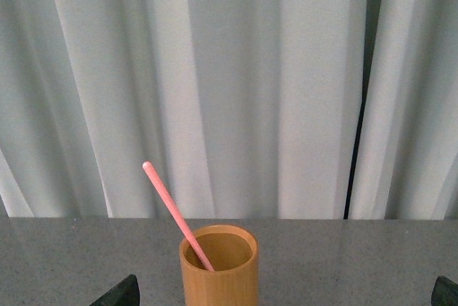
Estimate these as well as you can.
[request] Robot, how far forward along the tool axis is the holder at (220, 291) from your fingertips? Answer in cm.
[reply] 17.4 centimeters more.
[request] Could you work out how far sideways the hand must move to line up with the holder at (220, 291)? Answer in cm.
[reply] Looks like 3.6 centimeters left.
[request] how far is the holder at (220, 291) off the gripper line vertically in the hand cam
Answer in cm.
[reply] Nudge it 16.8 centimeters down.
